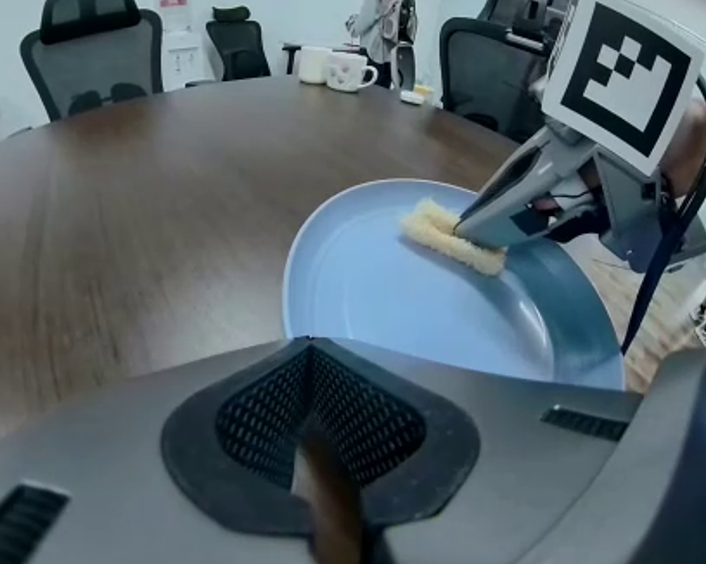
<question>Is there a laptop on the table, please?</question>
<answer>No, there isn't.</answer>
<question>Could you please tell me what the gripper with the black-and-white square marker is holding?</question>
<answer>A pale yellow sponge or scrubber.</answer>
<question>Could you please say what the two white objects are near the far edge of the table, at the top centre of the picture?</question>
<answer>They are white mugs.</answer>
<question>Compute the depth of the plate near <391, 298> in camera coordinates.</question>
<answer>Looks like 19.3cm.</answer>
